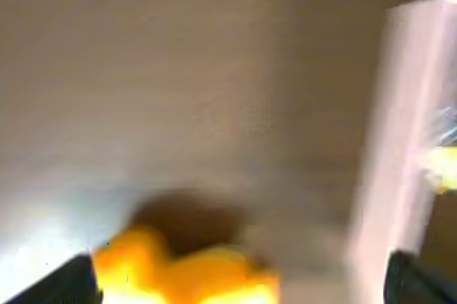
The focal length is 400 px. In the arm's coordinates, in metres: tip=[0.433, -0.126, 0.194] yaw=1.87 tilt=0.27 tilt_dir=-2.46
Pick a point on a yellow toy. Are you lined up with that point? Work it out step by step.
Yellow toy: at (179, 278)
Where the gripper would land: (274, 122)
Error right in the image ≈ -0.066 m
Error up in the image ≈ -0.113 m
Image right, in the arm's axes = (cos(yaw), sin(yaw)) = (cos(1.87), sin(1.87)) = (-0.295, 0.956)
Image up, in the arm's axes = (-sin(yaw), cos(yaw)) = (-0.956, -0.295)
Move = error right × image right + error up × image up = -0.066 × (-0.295, 0.956) + (-0.113) × (-0.956, -0.295) = (0.127, -0.030) m
Target = tip + move = (0.433, -0.126) + (0.127, -0.030) = (0.560, -0.156) m
Distance to move = √(0.127² + (-0.030)²) = 0.130 m
Lined up (within 0.02 m)? 0.130 ≥ 0.02, so no
